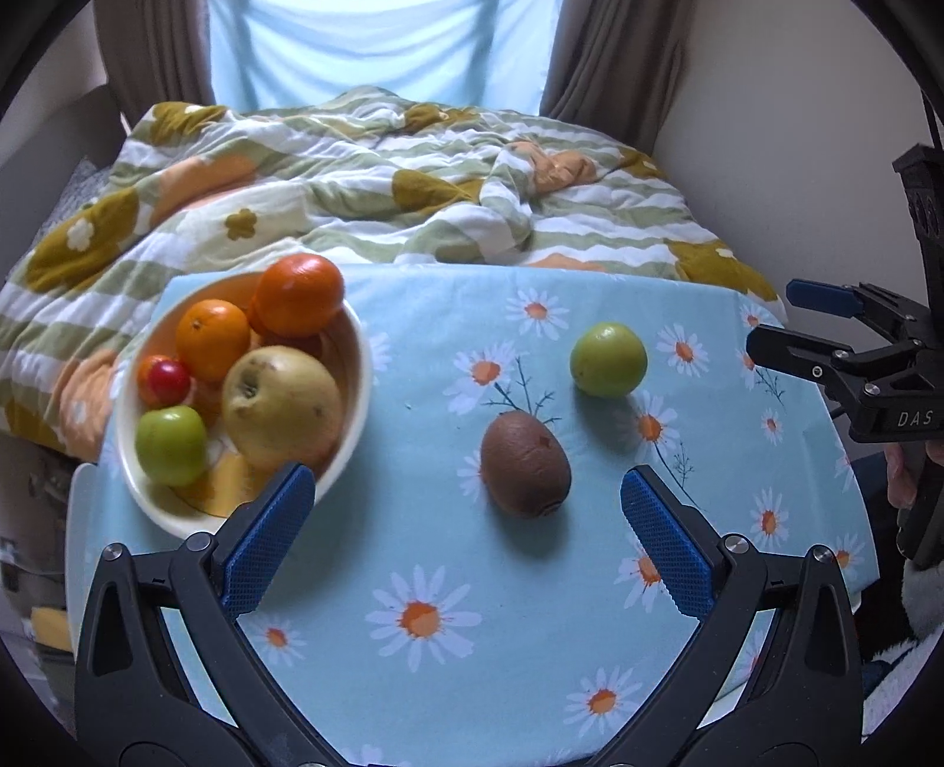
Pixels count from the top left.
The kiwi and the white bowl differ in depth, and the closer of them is the kiwi.
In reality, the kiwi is 5.0 centimetres wide.
